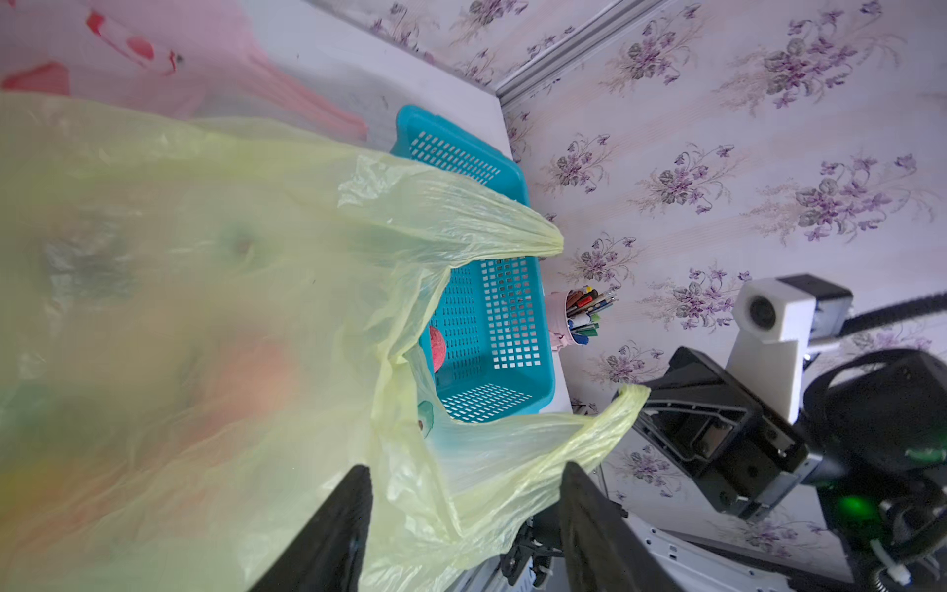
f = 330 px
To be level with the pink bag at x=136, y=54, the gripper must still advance 0.262 m.
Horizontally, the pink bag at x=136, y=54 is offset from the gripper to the left.
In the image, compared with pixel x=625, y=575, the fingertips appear higher.
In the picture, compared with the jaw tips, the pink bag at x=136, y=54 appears higher.
